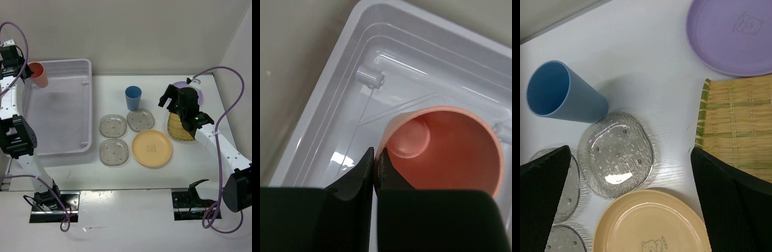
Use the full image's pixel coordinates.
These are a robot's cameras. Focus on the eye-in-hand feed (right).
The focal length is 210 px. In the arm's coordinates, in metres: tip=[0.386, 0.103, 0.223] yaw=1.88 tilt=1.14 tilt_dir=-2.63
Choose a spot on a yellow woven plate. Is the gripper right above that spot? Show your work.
Yellow woven plate: at (754, 126)
Spot straight below the gripper: (686, 162)
Error right in the image ≈ 0.102 m
Error up in the image ≈ 0.049 m
Image right, in the arm's axes = (cos(yaw), sin(yaw)) = (cos(1.88), sin(1.88)) = (-0.304, 0.953)
Image up, in the arm's axes = (-sin(yaw), cos(yaw)) = (-0.953, -0.304)
Move = error right · image right + error up · image up = 0.102 · (-0.304, 0.953) + 0.049 · (-0.953, -0.304) = (-0.078, 0.082) m
Target = tip + move = (0.386, 0.103) + (-0.078, 0.082) = (0.308, 0.185) m
Distance to move = √((-0.078)² + 0.082²) = 0.113 m
Lined up (within 0.02 m)? 0.113 ≥ 0.02, so no
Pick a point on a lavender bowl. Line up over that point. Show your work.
Lavender bowl: at (743, 34)
Spot straight below the gripper: (686, 162)
Error right in the image ≈ 0.104 m
Error up in the image ≈ 0.202 m
Image right, in the arm's axes = (cos(yaw), sin(yaw)) = (cos(1.88), sin(1.88)) = (-0.304, 0.953)
Image up, in the arm's axes = (-sin(yaw), cos(yaw)) = (-0.953, -0.304)
Move = error right · image right + error up · image up = 0.104 · (-0.304, 0.953) + 0.202 · (-0.953, -0.304) = (-0.224, 0.038) m
Target = tip + move = (0.386, 0.103) + (-0.224, 0.038) = (0.162, 0.141) m
Distance to move = √((-0.224)² + 0.038²) = 0.227 m
Lined up before the move (within 0.02 m)? 0.227 ≥ 0.02, so no
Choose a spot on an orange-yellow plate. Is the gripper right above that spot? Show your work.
Orange-yellow plate: at (649, 223)
Spot straight below the gripper: (686, 162)
Error right in the image ≈ -0.063 m
Error up in the image ≈ -0.094 m
Image right, in the arm's axes = (cos(yaw), sin(yaw)) = (cos(1.88), sin(1.88)) = (-0.304, 0.953)
Image up, in the arm's axes = (-sin(yaw), cos(yaw)) = (-0.953, -0.304)
Move = error right · image right + error up · image up = -0.063 · (-0.304, 0.953) + (-0.094) · (-0.953, -0.304) = (0.109, -0.031) m
Target = tip + move = (0.386, 0.103) + (0.109, -0.031) = (0.495, 0.072) m
Distance to move = √(0.109² + (-0.031)²) = 0.113 m
Lined up (within 0.02 m)? 0.113 ≥ 0.02, so no
